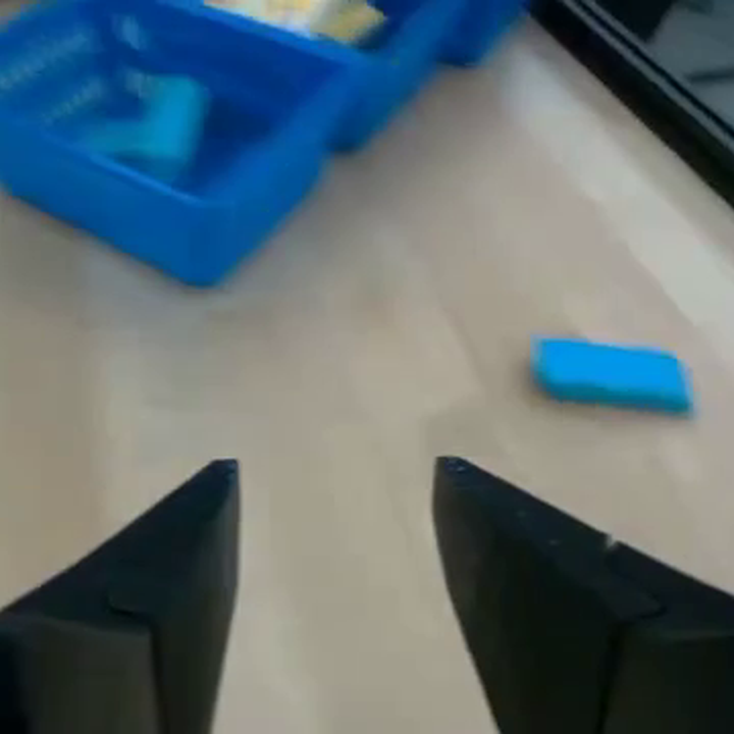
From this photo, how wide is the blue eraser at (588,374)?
Looks like 2.2 cm.
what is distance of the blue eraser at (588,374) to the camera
Roughly 23.3 cm.
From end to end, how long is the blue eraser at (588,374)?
It's about 5.5 cm long.
